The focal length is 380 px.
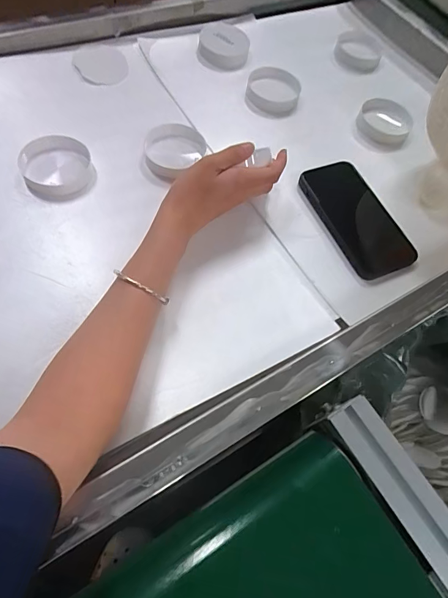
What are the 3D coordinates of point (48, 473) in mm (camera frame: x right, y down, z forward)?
(-103, 102, 223)

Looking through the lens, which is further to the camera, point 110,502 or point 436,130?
point 436,130

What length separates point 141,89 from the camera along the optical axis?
53.4cm

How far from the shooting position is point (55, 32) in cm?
52.6

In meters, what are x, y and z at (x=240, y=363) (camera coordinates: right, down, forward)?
(0.015, 0.060, 0.356)

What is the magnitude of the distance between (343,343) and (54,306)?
0.914 ft

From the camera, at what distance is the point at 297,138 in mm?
559

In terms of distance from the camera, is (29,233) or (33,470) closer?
(33,470)

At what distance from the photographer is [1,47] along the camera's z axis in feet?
1.626

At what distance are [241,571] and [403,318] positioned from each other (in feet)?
1.656

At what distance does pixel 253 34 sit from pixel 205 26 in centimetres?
7.5

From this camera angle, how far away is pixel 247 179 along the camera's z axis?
1.273 ft

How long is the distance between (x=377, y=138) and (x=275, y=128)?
144 mm

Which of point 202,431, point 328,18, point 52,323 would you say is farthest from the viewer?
point 328,18

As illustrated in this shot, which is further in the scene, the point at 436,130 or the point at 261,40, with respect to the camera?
the point at 261,40

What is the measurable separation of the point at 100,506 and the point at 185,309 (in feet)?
0.622

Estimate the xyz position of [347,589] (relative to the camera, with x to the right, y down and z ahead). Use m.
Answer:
(0.188, 0.440, 0.578)

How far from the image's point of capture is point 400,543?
0.581m

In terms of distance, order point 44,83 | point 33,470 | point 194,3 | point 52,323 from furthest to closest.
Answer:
point 194,3 > point 44,83 > point 52,323 > point 33,470

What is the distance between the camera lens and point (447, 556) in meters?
0.290

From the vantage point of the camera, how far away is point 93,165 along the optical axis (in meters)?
0.465

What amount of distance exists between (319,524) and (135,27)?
0.817 m

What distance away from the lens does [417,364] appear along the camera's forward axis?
92.2 cm
